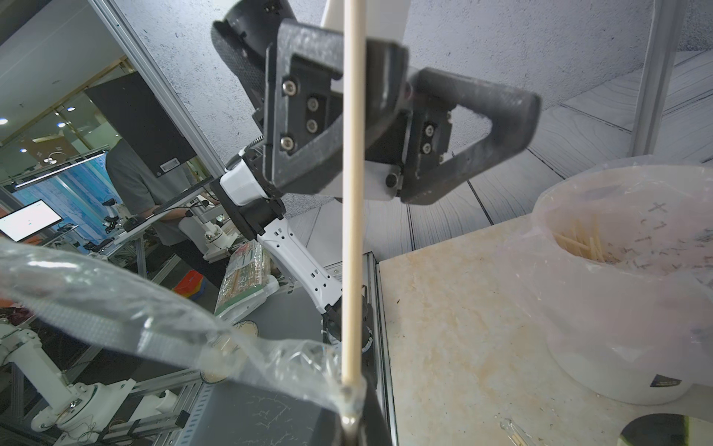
How far does the camera sit from the spot at (313, 286)?
(A) 41.5 inches
(B) 19.1 inches
B
How far does the camera sit from the spot at (530, 47)?
(A) 20.1 inches
(B) 28.9 inches
A
How far does the camera sit from the spot at (639, 388)?
(A) 12.0 inches
(B) 24.9 inches
A
How far does the camera sit from the spot at (487, 349)?
(A) 4.2 inches
(B) 8.6 inches
(C) 17.9 inches
C
